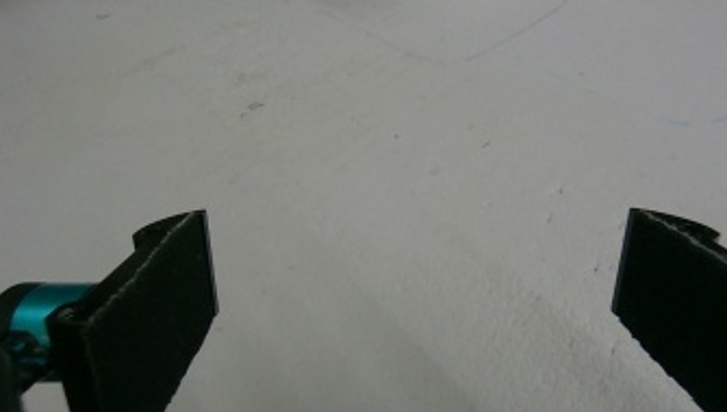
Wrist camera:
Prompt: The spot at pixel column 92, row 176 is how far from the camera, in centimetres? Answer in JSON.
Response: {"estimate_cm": 22.8}

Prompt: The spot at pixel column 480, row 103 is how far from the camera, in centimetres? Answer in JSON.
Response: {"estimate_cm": 25.1}

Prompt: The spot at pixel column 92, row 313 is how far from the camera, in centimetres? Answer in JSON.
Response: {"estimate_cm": 6.3}

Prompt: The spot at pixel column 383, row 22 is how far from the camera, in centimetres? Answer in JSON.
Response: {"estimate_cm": 32.2}

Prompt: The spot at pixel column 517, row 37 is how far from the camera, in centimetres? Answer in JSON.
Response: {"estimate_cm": 29.7}

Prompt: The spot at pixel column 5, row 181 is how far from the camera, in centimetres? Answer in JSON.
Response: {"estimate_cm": 23.0}

